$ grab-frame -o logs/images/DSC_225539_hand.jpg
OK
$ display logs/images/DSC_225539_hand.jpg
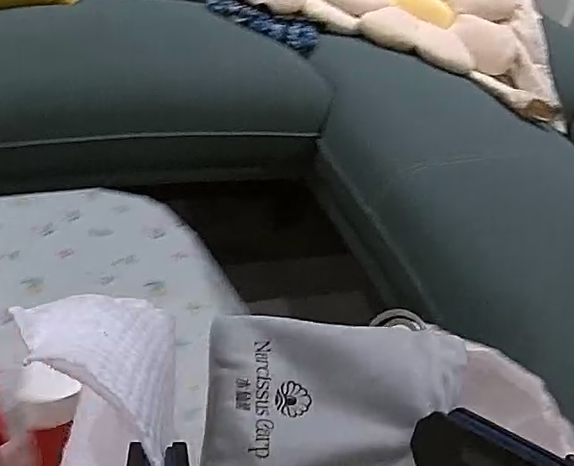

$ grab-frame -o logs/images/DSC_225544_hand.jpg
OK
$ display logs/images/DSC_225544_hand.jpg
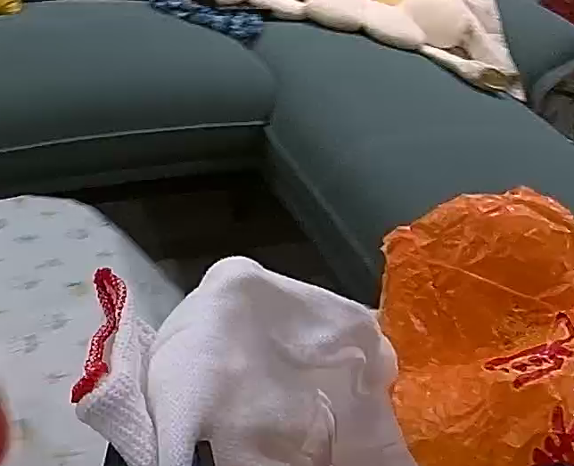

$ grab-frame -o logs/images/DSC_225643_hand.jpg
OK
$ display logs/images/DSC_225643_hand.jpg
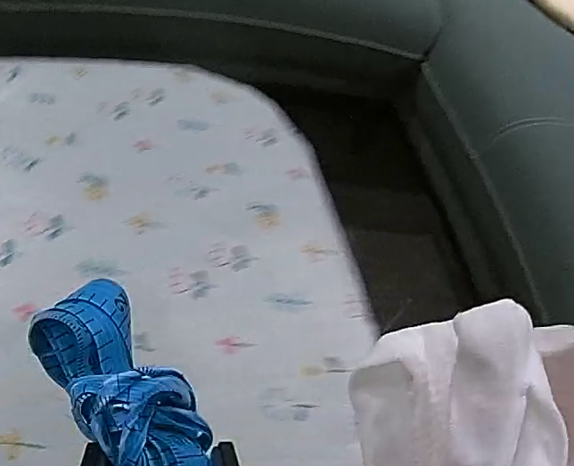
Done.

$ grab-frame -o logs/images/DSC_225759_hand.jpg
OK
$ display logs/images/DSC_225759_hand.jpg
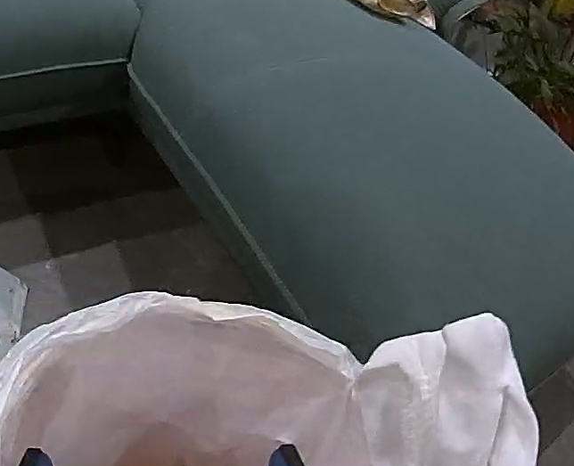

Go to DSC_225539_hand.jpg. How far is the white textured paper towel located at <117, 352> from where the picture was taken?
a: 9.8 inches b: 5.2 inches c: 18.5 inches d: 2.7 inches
b
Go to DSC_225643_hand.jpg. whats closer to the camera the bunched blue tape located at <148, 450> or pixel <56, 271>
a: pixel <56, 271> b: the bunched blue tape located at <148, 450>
b
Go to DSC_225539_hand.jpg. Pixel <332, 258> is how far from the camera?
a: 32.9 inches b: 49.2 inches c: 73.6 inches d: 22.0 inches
b
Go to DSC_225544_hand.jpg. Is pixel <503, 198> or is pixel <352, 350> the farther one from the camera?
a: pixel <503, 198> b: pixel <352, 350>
a
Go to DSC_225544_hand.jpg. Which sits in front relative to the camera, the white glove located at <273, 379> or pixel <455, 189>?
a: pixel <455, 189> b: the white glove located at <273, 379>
b
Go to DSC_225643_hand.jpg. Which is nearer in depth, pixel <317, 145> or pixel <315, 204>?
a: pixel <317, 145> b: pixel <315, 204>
b
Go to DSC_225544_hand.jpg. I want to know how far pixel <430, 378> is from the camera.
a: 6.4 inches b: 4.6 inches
a
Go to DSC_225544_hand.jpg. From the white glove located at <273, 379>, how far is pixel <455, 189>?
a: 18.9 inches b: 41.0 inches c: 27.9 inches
c
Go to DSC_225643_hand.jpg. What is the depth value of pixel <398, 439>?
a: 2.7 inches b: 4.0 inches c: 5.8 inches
c
